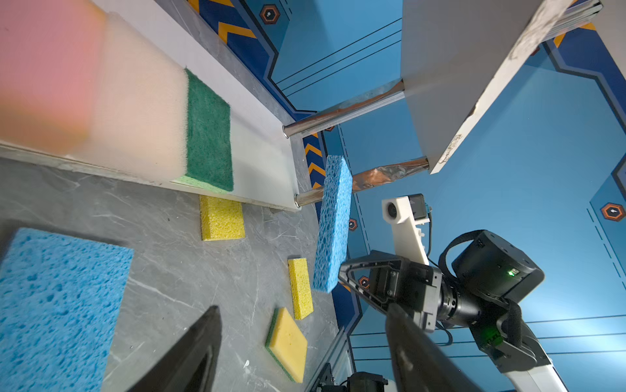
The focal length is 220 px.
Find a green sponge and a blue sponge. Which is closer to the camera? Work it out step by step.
Green sponge: pixel (209, 157), depth ≈ 23.9 cm
Blue sponge: pixel (337, 183), depth ≈ 21.2 cm
Comparison: 21.2 < 23.9
Closer: blue sponge
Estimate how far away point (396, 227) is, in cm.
29.5
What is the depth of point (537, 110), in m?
0.668
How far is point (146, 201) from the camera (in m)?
0.248
